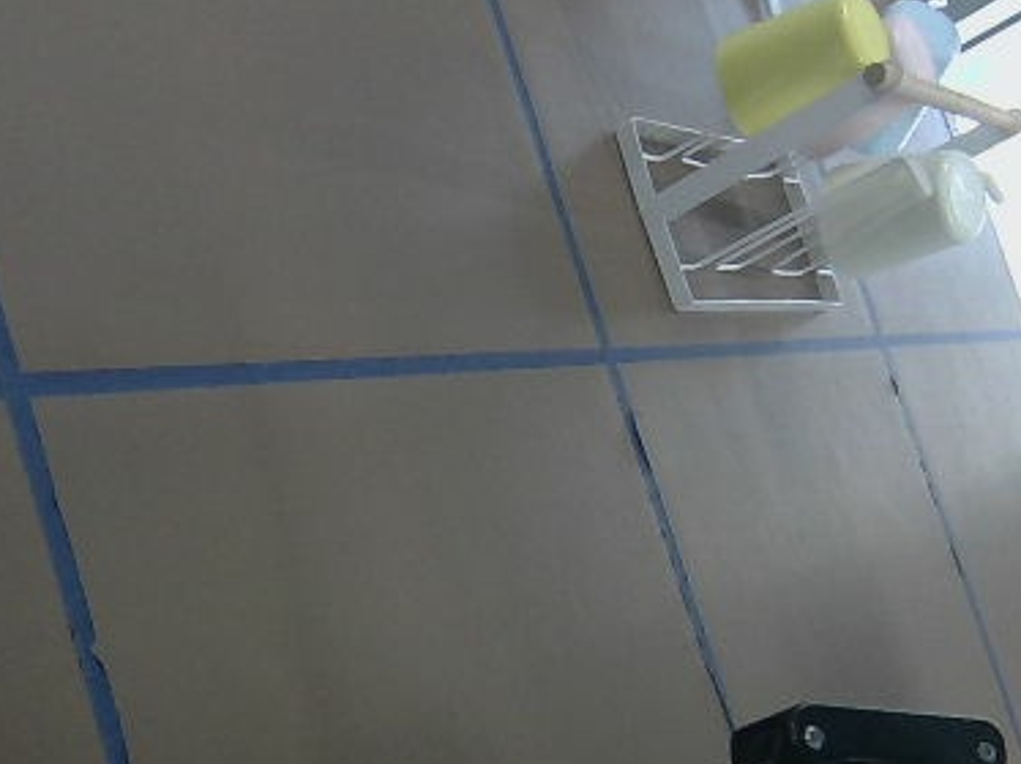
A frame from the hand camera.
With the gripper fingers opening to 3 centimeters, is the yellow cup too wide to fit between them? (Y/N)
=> Y
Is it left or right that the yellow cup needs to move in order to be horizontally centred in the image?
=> left
